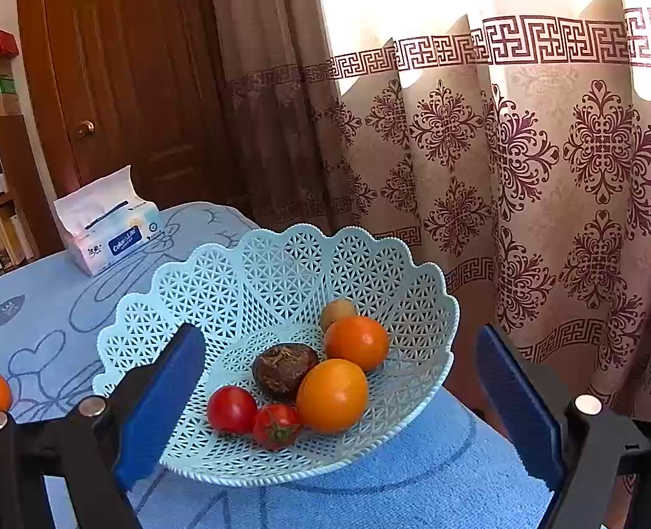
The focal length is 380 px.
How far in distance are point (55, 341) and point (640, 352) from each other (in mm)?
624

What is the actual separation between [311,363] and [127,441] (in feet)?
0.525

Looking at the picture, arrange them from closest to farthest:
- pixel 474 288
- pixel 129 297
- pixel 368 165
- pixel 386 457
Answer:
pixel 386 457 < pixel 129 297 < pixel 474 288 < pixel 368 165

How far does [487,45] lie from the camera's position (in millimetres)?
311

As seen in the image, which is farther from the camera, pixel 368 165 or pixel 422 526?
pixel 368 165

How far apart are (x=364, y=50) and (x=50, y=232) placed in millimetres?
1276

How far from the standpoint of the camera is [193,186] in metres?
1.392

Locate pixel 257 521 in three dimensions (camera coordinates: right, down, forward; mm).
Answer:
(-33, 126, 152)

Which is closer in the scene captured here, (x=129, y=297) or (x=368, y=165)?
(x=129, y=297)

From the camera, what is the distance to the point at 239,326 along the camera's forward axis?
28.5 cm

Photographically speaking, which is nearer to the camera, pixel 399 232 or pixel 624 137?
pixel 624 137

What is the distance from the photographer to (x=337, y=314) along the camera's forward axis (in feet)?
0.835

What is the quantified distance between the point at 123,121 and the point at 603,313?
1514mm

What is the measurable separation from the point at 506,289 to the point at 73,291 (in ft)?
1.729

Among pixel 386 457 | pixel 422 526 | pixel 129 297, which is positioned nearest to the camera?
pixel 422 526

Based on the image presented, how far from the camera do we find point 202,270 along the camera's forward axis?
0.951 feet

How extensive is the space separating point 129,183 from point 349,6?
540mm

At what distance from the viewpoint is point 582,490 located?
0.151 ft

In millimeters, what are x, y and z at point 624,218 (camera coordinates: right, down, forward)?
(367, -47, 358)

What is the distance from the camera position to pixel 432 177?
57.4 cm

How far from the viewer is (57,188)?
1.192m

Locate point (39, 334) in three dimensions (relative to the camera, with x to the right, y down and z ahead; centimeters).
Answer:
(-30.4, 8.3, 31.6)

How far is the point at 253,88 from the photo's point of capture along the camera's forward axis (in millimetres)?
969
